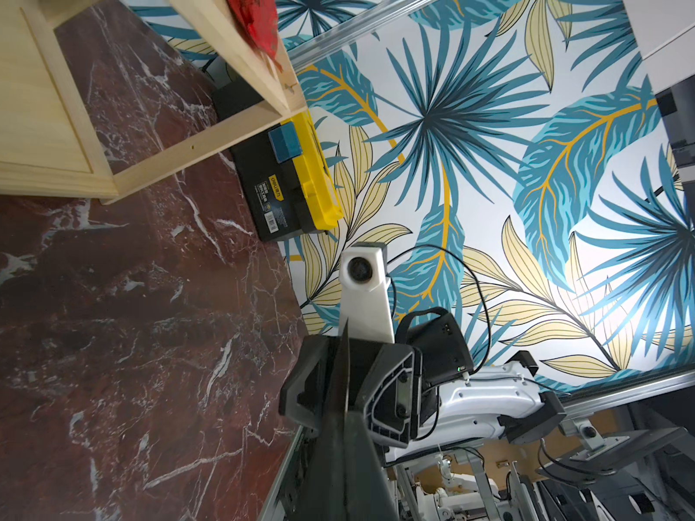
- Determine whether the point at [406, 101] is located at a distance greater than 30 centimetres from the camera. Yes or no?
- yes
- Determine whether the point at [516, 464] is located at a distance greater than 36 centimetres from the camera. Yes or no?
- yes
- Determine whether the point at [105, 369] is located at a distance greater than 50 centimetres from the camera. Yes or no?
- no
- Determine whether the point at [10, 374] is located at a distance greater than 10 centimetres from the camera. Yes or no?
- yes
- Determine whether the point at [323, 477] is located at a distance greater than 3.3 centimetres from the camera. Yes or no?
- yes
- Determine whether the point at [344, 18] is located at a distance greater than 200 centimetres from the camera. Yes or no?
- no
